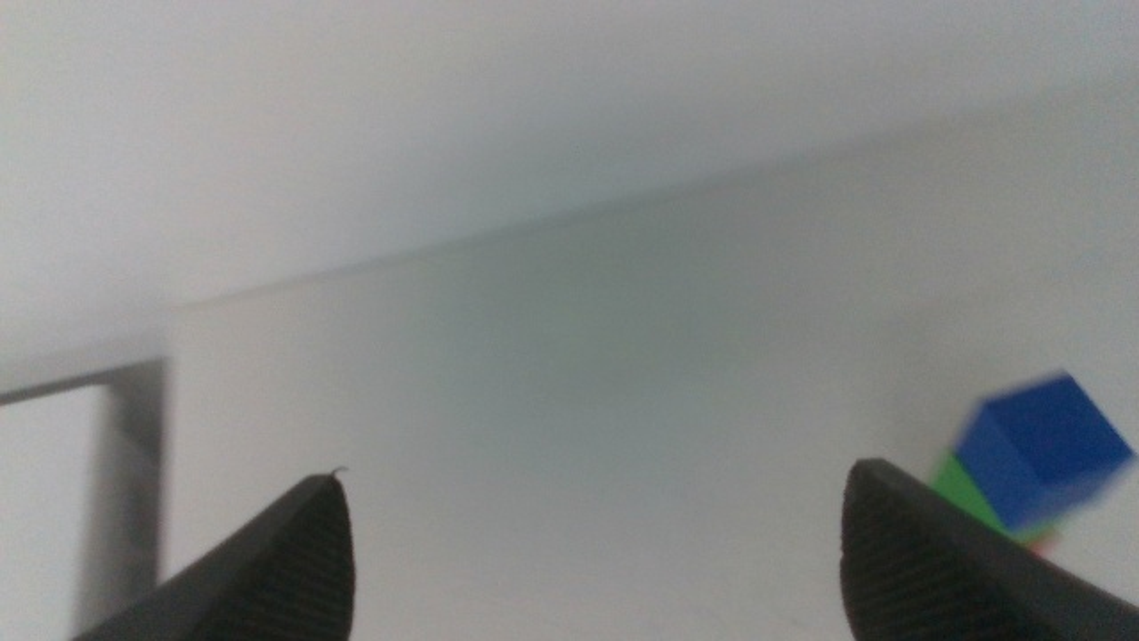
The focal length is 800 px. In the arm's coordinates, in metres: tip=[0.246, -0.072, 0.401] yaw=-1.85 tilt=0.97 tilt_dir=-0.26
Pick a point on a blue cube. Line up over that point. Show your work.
Blue cube: at (1047, 444)
Where the gripper would land: below the image
Error right in the image ≈ 0.209 m
Error up in the image ≈ 0.121 m
Image right, in the arm's axes = (cos(yaw), sin(yaw)) = (cos(-1.85), sin(-1.85)) = (-0.276, -0.961)
Image up, in the arm's axes = (-sin(yaw), cos(yaw)) = (0.961, -0.276)
Move = error right · image right + error up · image up = 0.209 · (-0.276, -0.961) + 0.121 · (0.961, -0.276) = (0.059, -0.234) m
Target = tip + move = (0.246, -0.072) + (0.059, -0.234) = (0.305, -0.306) m
Distance to move = √(0.059² + (-0.234)²) = 0.241 m
Lined up before moving (within 0.02 m)? 0.241 ≥ 0.02, so no
